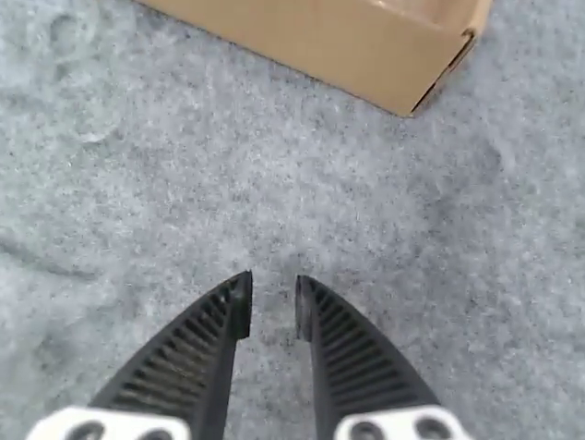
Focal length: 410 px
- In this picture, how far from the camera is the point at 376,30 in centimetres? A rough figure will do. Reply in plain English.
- Close to 15 cm.
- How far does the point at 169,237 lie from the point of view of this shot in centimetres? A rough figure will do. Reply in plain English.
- That's 16 cm.
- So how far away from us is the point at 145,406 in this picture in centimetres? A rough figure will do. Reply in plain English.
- That's 8 cm.
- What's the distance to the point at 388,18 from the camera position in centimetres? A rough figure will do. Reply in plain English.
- The point at 388,18 sits about 14 cm away.
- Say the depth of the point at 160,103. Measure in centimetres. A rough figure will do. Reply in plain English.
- The point at 160,103 sits about 17 cm away.
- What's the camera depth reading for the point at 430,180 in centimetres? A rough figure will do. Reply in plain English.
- Approximately 17 cm.
